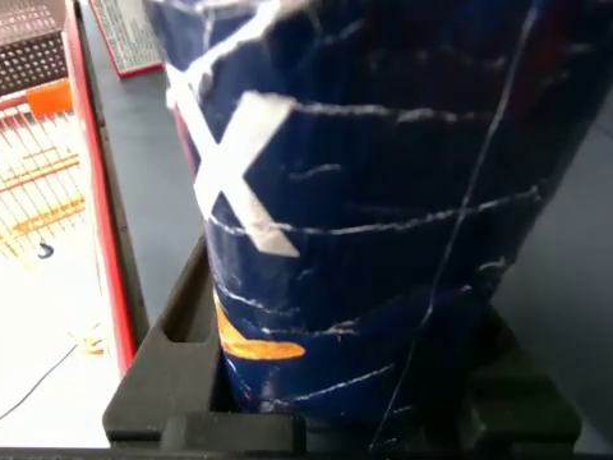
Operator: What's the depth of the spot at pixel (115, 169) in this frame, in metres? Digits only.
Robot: 0.266
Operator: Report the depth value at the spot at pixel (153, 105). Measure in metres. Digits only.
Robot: 0.326
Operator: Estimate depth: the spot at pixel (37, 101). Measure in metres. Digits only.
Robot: 0.624
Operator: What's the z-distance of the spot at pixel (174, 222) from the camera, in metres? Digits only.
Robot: 0.234
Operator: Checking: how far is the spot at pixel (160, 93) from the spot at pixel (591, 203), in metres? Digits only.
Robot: 0.313
